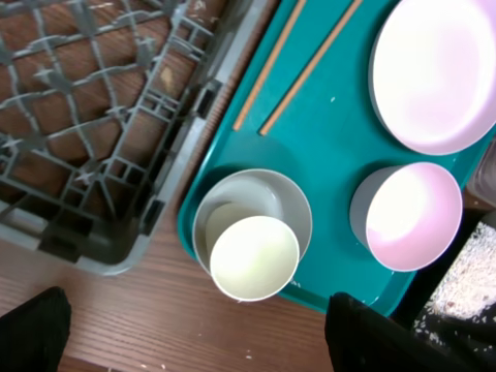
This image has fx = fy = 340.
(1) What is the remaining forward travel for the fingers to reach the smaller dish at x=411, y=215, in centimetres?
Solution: Along the tool axis, the smaller dish at x=411, y=215 sits beyond the tool tip by 26.8 cm.
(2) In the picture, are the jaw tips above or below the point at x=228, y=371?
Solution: The jaw tips appear above the point at x=228, y=371 in the picture.
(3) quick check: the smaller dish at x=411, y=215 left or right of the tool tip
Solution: Relative to my fingers, the smaller dish at x=411, y=215 is on my right.
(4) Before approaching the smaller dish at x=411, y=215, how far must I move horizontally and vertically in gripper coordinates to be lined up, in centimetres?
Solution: In gripper coordinates, pointing the fingers straight at the smaller dish at x=411, y=215 calls for a shift of 25.1 cm to the right and 13.1 cm down.
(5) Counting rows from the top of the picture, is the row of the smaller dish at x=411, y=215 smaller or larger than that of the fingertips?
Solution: The row number is smaller for the smaller dish at x=411, y=215.
